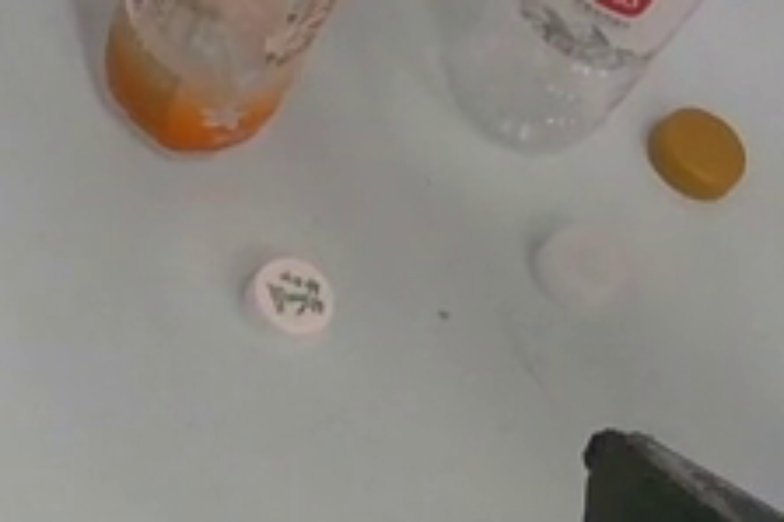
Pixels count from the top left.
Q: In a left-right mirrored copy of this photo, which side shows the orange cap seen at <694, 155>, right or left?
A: Left
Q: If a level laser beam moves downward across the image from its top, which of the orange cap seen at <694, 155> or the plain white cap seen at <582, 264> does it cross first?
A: The orange cap
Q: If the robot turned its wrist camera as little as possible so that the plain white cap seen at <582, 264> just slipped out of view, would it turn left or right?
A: Left
